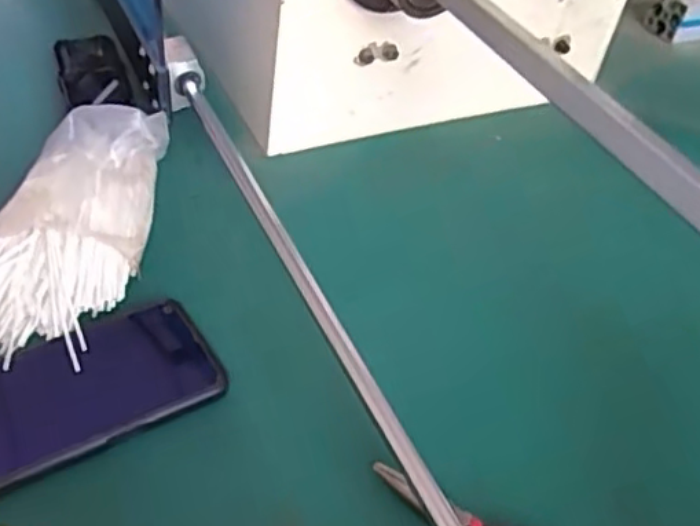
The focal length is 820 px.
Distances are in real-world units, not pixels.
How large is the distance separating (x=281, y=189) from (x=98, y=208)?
179 mm

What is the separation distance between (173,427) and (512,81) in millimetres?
414

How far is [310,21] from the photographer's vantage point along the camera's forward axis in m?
0.566

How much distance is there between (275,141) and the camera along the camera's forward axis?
626 millimetres

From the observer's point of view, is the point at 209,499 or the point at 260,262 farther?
the point at 260,262

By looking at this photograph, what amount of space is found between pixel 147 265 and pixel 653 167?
32.3 centimetres

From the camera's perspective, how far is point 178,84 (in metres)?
0.602

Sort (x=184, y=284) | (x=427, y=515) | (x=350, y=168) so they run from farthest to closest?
(x=350, y=168), (x=184, y=284), (x=427, y=515)

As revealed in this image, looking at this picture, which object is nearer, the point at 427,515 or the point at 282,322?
the point at 427,515

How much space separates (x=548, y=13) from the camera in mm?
666

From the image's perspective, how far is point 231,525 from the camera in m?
0.440

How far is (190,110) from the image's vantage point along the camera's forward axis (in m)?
0.619

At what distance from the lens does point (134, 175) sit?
0.545m

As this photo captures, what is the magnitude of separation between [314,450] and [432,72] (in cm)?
33.6

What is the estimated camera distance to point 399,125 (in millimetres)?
668

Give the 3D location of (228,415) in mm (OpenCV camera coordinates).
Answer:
(-68, 85, 452)

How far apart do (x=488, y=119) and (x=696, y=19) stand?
0.945ft

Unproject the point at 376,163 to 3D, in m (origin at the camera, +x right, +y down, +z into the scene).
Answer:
(0.020, -0.080, 0.658)

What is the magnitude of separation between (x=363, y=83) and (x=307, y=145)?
2.54 inches

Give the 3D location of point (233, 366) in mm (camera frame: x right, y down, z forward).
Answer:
(-68, 60, 470)

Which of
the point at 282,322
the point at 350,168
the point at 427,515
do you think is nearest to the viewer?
the point at 427,515

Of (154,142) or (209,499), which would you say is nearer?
(209,499)

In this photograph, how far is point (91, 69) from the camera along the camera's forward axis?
647 millimetres
